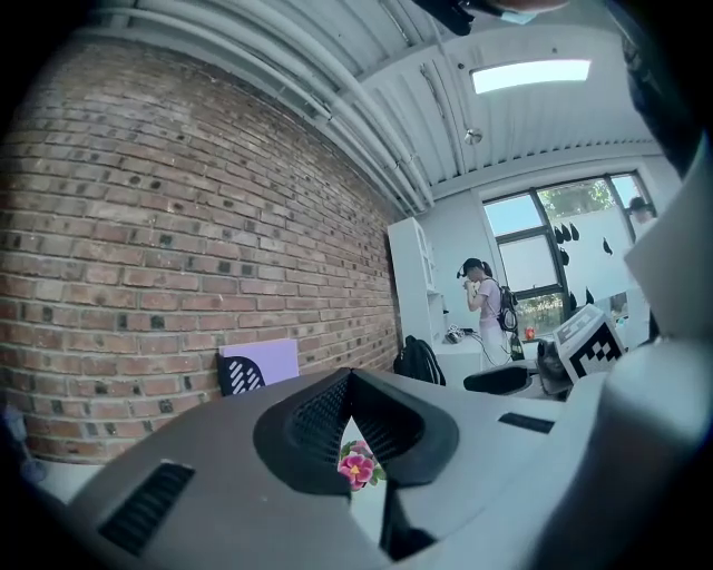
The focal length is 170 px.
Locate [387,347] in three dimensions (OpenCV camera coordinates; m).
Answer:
(0.246, 0.490, 1.255)

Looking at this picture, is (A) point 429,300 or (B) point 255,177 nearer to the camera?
(B) point 255,177

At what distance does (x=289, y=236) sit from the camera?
702 millimetres

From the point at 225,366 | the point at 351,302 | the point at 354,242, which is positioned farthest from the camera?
the point at 354,242

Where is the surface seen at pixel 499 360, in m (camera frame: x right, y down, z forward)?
(1.299, 0.677, 1.169)

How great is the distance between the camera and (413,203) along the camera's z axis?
213.6 cm

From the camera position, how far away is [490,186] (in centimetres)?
188.8

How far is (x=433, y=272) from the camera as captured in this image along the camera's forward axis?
6.155ft

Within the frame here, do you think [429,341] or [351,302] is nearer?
[351,302]

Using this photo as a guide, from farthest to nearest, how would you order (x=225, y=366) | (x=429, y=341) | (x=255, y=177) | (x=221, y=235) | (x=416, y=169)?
(x=416, y=169), (x=429, y=341), (x=255, y=177), (x=221, y=235), (x=225, y=366)

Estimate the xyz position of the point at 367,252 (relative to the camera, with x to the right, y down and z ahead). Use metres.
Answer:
(0.087, -0.249, 1.245)

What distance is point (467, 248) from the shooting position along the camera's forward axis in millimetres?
2047

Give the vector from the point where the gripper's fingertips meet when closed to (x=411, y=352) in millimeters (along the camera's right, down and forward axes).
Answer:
(344, 369, 877)

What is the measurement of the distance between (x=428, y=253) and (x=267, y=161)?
1594 millimetres

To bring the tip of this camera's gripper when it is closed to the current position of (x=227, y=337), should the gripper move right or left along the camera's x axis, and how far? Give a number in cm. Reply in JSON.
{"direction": "left", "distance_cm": 40.9}

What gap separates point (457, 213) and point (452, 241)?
1.478 feet

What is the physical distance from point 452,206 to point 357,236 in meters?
1.963

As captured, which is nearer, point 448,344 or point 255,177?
point 255,177

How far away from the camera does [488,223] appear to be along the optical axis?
1909mm

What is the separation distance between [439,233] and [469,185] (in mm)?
880

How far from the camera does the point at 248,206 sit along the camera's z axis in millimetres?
560

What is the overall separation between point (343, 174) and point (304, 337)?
121.9 centimetres

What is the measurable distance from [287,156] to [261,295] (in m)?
0.762

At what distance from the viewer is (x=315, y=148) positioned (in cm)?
95.2

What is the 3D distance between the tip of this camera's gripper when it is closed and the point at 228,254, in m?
0.596

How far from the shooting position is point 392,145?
1232mm

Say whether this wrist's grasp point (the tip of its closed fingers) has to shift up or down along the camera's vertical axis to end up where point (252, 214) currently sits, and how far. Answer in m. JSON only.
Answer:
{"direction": "up", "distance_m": 0.331}
